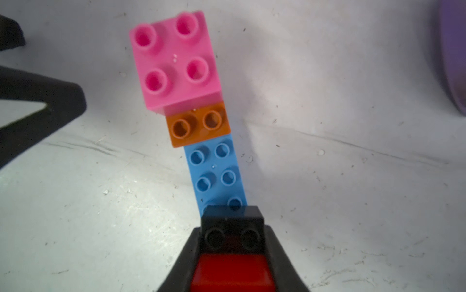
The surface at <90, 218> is 0.0 cm above the table.
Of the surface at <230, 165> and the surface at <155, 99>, the surface at <230, 165> is lower.
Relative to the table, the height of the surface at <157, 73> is 6.0 cm.
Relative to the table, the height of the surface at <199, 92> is 5.7 cm.
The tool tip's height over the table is 3.0 cm.
